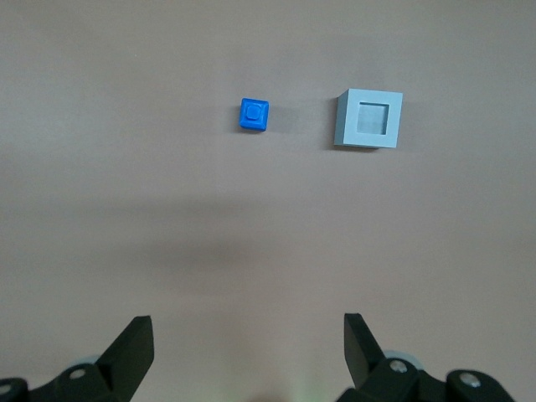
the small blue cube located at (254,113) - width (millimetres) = 45
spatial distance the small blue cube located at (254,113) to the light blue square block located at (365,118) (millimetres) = 188
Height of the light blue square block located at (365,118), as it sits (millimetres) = 77
